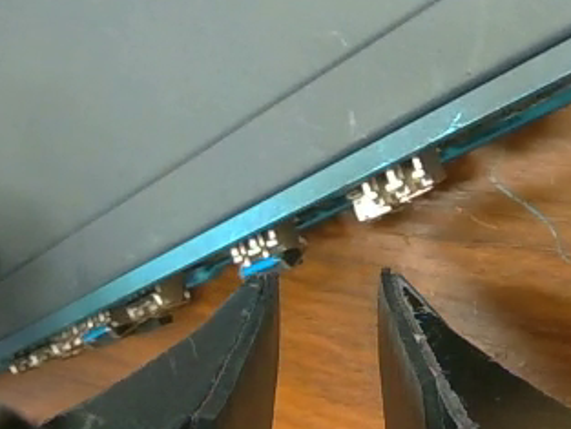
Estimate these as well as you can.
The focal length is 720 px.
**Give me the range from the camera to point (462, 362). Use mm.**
95 millimeters

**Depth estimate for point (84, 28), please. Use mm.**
176 millimeters

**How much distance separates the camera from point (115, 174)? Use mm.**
174 millimeters

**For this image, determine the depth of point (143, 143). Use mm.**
167 millimeters

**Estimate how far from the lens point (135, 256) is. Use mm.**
172 millimeters

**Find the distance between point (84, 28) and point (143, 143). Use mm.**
34 millimeters

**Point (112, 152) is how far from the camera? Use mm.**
174 millimeters

